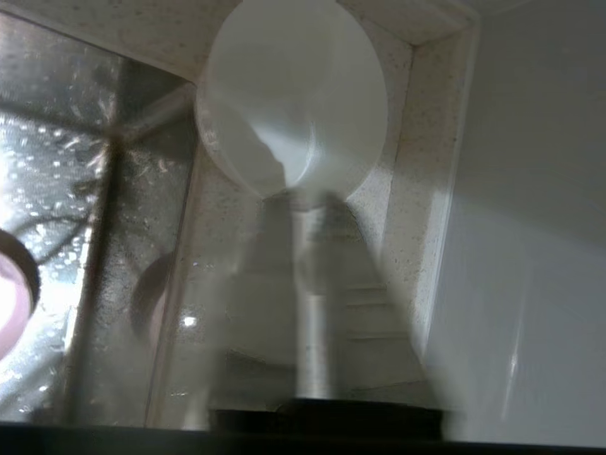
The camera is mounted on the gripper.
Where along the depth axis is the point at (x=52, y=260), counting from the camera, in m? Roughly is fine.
0.40
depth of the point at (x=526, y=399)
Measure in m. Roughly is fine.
0.26
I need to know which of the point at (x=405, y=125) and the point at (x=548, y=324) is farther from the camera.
point at (x=405, y=125)
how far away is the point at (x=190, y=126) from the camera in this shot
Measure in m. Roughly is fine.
0.26
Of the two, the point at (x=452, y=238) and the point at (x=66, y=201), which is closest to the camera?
point at (x=452, y=238)
